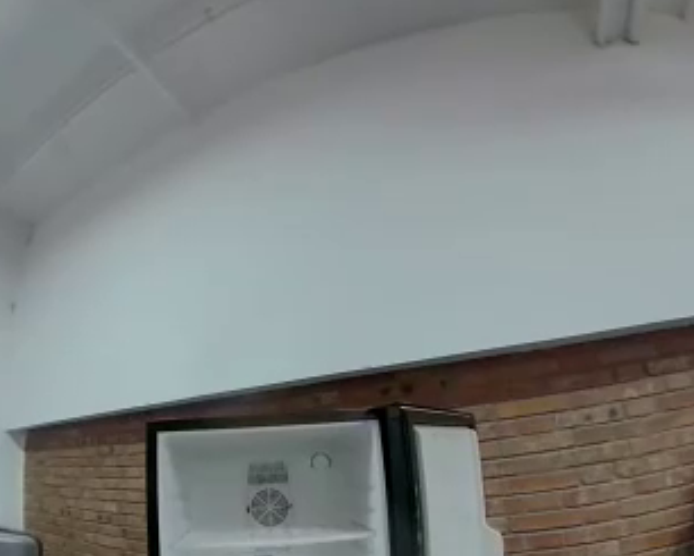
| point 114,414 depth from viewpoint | 1.2 m. |
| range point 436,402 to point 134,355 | 1.2 m. |
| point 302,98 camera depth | 1.7 m. |
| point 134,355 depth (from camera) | 1.3 m. |
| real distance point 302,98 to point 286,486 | 1.7 m. |
